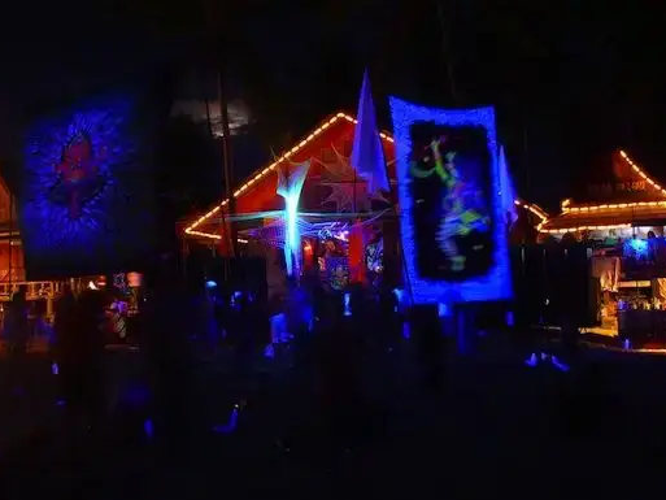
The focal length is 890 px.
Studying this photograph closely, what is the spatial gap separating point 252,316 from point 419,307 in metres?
3.55

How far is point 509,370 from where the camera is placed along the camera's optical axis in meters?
14.9

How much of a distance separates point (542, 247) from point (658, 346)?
359 cm

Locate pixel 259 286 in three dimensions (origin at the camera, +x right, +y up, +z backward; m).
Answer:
(-1.59, -0.78, -19.10)

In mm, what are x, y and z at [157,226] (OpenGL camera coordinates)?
(-1416, 189, -7133)

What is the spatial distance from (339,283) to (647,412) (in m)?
14.4

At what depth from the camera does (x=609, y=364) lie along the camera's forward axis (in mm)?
15234

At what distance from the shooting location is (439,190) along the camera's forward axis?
38.8 ft

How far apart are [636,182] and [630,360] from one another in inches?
611

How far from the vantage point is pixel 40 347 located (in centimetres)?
2124

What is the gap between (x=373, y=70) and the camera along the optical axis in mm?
28560

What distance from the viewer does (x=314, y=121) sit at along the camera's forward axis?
35.9 metres

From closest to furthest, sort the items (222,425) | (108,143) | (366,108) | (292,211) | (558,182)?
(108,143), (222,425), (366,108), (292,211), (558,182)

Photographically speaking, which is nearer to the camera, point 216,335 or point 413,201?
point 413,201

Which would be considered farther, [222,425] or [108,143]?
[222,425]

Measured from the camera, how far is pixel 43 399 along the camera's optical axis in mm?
12424

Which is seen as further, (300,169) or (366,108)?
(300,169)

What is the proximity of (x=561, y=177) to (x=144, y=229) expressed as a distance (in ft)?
96.0

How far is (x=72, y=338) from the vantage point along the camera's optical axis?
936cm

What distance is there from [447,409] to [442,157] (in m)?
3.32

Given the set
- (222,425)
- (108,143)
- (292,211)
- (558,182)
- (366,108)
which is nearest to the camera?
(108,143)

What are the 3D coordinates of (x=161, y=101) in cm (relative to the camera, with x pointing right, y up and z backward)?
(-142, 122, -730)

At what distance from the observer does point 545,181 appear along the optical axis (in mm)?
34576
